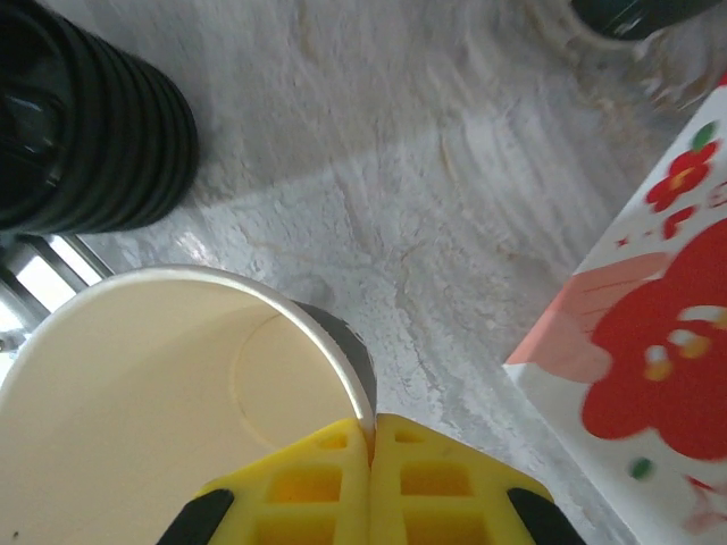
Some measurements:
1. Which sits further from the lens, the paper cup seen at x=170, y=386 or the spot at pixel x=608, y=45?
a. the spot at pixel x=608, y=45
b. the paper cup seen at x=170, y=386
a. the spot at pixel x=608, y=45
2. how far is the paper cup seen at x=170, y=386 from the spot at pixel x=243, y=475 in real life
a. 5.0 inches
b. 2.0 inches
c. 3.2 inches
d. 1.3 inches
c. 3.2 inches
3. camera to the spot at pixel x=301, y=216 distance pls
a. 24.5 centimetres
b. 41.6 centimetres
a. 24.5 centimetres
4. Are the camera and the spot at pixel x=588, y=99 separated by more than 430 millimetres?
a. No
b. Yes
a. No
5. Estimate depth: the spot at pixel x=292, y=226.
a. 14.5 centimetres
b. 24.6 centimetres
b. 24.6 centimetres
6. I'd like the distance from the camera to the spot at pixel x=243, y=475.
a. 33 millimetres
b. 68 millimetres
b. 68 millimetres
